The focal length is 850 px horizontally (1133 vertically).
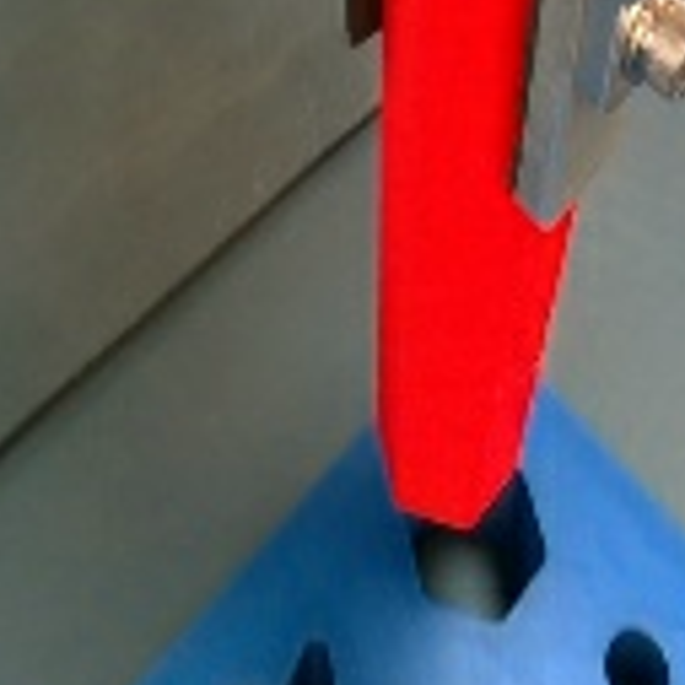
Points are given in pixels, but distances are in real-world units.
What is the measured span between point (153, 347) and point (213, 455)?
0.143ft

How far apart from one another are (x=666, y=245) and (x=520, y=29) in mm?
270

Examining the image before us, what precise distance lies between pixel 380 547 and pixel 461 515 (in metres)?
0.043

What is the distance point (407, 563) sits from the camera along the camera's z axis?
248 mm

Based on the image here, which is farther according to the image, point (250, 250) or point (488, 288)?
point (250, 250)

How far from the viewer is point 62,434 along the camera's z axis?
31.9cm

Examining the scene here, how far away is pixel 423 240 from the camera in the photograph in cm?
15.5

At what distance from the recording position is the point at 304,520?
0.254m

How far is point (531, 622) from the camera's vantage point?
0.241 meters

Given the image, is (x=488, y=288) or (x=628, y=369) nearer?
(x=488, y=288)

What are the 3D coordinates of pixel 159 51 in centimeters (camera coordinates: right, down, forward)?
(-7.1, -8.5, 32.9)

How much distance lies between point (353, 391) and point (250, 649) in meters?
0.107

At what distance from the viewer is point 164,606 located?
29.3 cm

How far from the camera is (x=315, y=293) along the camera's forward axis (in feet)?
1.139

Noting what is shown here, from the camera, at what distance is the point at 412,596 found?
24.5 cm

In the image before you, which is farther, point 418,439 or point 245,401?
point 245,401

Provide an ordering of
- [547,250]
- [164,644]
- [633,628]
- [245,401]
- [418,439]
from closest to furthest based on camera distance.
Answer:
1. [547,250]
2. [418,439]
3. [633,628]
4. [164,644]
5. [245,401]

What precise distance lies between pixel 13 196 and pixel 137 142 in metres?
0.048

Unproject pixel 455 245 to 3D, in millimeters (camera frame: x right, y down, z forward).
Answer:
(21, -13, 153)

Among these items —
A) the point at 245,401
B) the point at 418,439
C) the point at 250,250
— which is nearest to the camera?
the point at 418,439

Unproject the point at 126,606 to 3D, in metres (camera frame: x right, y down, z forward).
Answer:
(-0.071, 0.065, 0.293)

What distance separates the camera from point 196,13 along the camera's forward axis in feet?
1.103

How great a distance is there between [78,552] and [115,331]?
0.208ft
